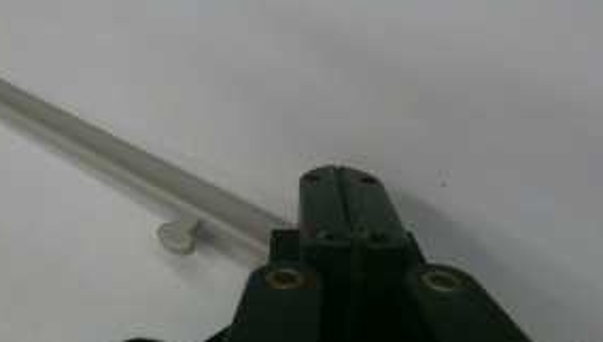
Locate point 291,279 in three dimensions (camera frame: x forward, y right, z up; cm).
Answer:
(7.1, -0.1, -1.7)

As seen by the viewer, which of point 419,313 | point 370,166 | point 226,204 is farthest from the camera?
point 370,166

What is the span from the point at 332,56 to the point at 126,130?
0.068m

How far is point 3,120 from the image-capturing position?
0.143 metres

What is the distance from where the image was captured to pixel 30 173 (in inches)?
5.35

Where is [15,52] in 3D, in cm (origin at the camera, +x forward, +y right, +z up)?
(15.3, -9.6, 4.0)

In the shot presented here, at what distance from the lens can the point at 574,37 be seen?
0.143 m

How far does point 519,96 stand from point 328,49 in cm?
5.9

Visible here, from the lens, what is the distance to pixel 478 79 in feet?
0.458

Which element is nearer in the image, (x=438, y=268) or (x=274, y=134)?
(x=438, y=268)

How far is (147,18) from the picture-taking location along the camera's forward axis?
15.5 cm

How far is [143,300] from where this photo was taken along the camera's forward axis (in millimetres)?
121

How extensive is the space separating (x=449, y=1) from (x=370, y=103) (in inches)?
1.83

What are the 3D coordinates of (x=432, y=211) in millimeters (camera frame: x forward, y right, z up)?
(125, 35, -11)

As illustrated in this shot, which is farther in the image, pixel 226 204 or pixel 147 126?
pixel 147 126

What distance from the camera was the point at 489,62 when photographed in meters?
0.142

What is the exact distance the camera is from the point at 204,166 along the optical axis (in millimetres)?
134

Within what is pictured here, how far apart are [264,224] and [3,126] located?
97 mm

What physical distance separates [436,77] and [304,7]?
0.049 metres

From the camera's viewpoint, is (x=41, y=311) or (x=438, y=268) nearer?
(x=438, y=268)

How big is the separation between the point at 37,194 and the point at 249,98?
0.069 meters

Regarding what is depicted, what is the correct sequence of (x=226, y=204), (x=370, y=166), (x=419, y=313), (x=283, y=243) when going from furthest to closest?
(x=370, y=166)
(x=226, y=204)
(x=283, y=243)
(x=419, y=313)

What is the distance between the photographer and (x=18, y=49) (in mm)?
153
